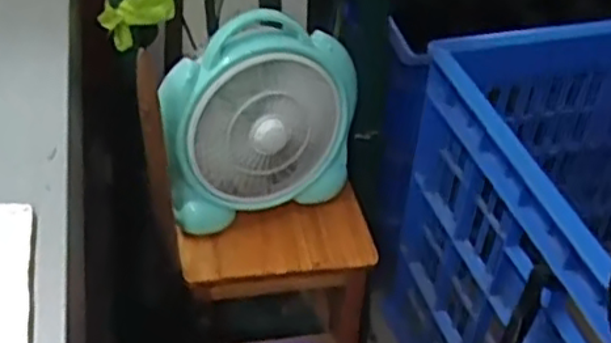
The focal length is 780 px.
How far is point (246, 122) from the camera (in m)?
0.840
